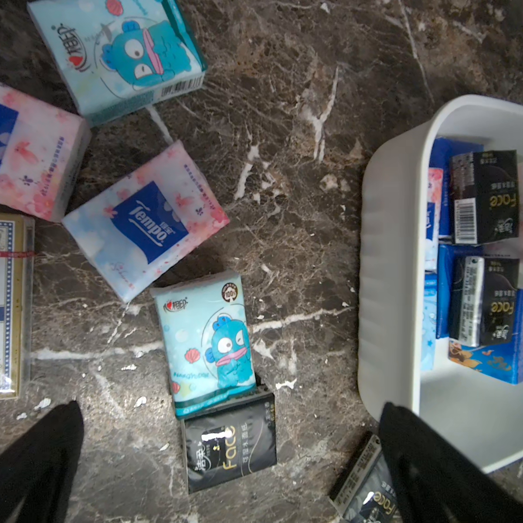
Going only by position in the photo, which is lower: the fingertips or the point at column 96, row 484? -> the point at column 96, row 484
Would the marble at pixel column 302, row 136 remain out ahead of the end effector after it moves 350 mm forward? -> no
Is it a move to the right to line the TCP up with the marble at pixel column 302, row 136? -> yes
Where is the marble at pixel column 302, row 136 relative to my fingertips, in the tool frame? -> 49 mm to the right, 62 mm up and 172 mm forward
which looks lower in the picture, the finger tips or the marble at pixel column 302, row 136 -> the finger tips
